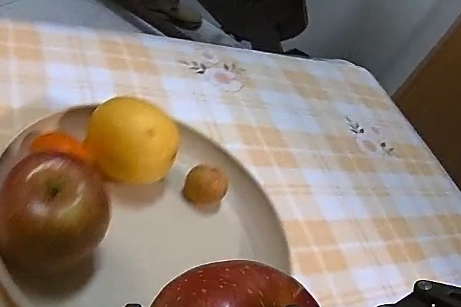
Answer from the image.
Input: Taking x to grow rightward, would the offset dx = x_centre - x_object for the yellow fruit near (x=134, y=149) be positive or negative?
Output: positive
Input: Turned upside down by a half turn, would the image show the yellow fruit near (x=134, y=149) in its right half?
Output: yes
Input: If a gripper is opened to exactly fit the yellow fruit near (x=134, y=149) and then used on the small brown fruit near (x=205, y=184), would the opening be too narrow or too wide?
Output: too wide
